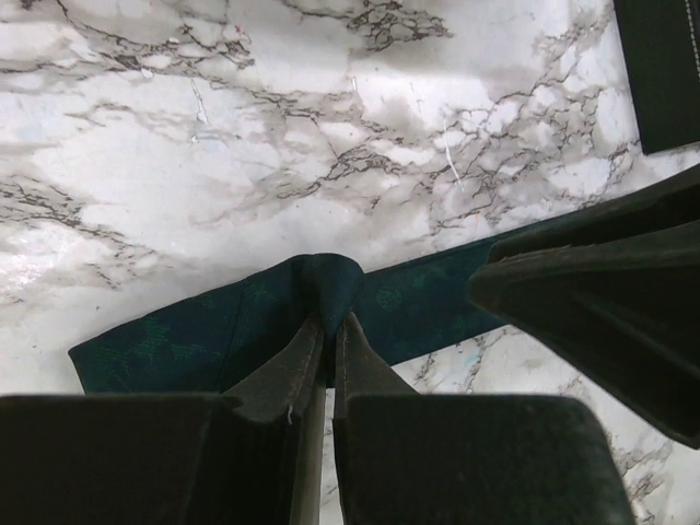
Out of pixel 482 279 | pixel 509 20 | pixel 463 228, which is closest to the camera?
pixel 482 279

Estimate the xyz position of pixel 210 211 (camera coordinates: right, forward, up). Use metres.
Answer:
(-0.055, 0.163, 0.021)

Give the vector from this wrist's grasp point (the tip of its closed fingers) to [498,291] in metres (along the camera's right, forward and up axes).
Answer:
(0.058, 0.002, 0.010)

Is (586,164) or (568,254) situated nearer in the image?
(568,254)

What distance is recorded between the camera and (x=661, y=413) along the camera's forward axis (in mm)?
126

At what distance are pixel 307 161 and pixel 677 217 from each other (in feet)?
0.441

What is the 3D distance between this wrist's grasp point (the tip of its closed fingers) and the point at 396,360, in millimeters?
59

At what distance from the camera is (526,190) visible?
0.858 feet

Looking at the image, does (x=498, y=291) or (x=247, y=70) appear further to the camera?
(x=247, y=70)

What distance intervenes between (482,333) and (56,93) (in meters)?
0.208

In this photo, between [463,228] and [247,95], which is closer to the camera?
[247,95]

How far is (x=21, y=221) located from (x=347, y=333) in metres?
0.108

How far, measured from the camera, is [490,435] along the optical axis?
0.033 metres

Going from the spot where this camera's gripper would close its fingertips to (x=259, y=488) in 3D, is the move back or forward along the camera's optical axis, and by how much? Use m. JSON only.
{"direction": "back", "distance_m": 0.093}

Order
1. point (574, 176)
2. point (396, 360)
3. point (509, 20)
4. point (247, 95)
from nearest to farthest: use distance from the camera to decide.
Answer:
point (247, 95) < point (396, 360) < point (509, 20) < point (574, 176)

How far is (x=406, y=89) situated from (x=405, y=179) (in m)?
0.048

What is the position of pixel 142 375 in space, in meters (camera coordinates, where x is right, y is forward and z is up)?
(-0.070, 0.141, -0.036)

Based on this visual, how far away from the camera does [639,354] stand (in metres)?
0.130

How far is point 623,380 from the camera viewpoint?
0.134 meters

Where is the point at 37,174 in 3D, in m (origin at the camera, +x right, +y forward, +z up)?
(-0.101, 0.136, 0.030)

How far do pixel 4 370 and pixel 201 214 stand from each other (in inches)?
3.06

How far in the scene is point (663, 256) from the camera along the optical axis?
10.9 centimetres

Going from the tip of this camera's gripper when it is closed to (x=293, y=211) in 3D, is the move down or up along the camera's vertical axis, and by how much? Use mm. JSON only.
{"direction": "up", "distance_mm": 43}

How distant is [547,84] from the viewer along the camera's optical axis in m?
0.281

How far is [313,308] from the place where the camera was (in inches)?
5.93

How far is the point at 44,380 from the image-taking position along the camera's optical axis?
0.437 ft

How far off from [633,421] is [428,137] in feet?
0.843
